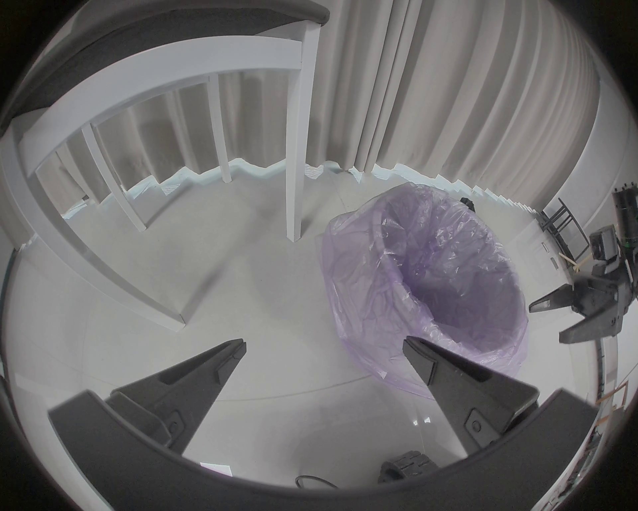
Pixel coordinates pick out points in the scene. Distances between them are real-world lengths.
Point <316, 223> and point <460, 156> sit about 0.859 m from each other.
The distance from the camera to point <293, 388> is 0.254 m.
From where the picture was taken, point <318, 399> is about 0.248 m away.
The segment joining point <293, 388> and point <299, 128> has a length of 0.424 m.
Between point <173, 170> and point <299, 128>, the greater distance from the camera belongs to point <173, 170>.
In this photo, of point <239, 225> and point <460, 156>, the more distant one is point <460, 156>.
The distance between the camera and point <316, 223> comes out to 0.486 m.
